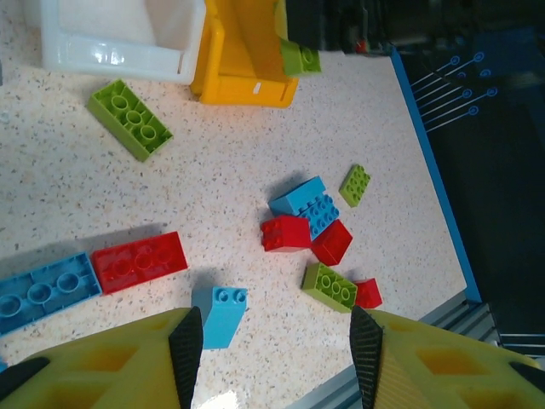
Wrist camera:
Query: Where the small blue studded plastic brick at <320, 215> currently is, that's where the white bin at <94, 50> should go; what's the move in the camera's left/right, up/down and forward/back directions? Use inches. Count right and down and forward as positive. Format: JSON
Result: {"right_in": 7.5, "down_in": 5.1, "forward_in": 5.4}
Query: From the camera's point of view, does the yellow bin at <239, 64> need to move closer or farther to get to the white bin at <94, 50>? Format: JSON
Result: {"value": "closer"}
Query: can you tell me if the small blue studded plastic brick at <320, 215> is down or up from the yellow bin at <239, 64> in the picture? Format: JSON
Result: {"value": "down"}
Query: Which way along the image's horizontal axis does the white bin at <94, 50> need to go to meet the yellow bin at <239, 64>? Reply with left or right. Format: JSON
Result: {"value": "right"}
